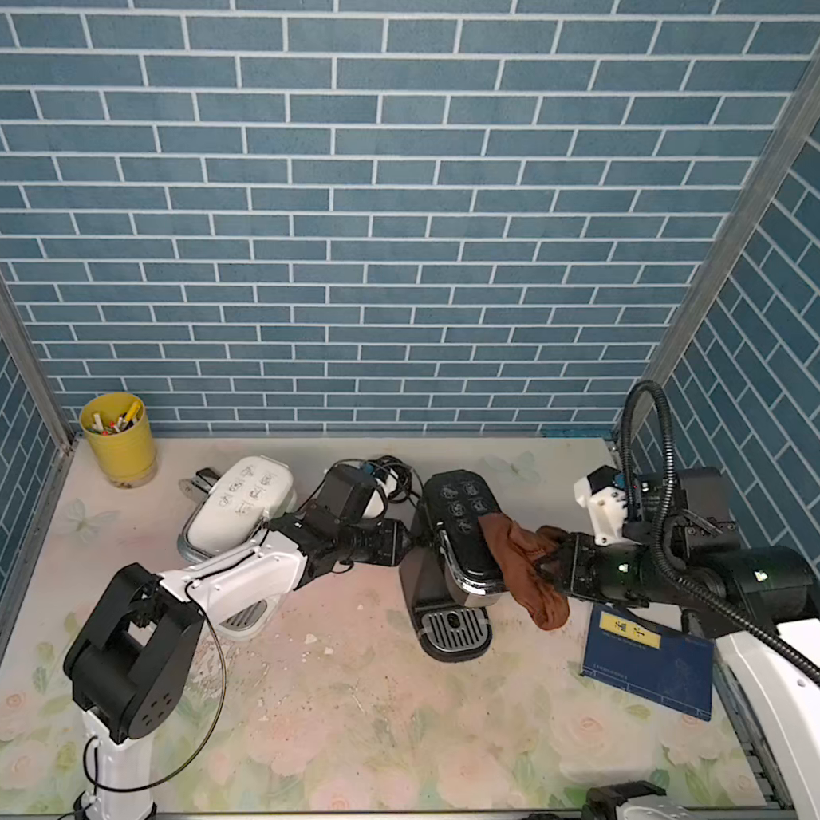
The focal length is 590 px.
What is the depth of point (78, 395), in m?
1.18
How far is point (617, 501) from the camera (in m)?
0.64
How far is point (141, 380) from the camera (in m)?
1.17
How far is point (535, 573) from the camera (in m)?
0.70
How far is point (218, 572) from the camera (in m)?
0.57
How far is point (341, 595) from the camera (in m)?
1.00
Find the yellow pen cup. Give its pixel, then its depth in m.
(118, 430), 1.039 m
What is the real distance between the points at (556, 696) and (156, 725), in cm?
64.3
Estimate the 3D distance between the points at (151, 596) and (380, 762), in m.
0.48
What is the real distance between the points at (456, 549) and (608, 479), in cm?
21.3
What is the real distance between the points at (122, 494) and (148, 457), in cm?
9.6
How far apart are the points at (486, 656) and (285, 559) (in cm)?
45.3
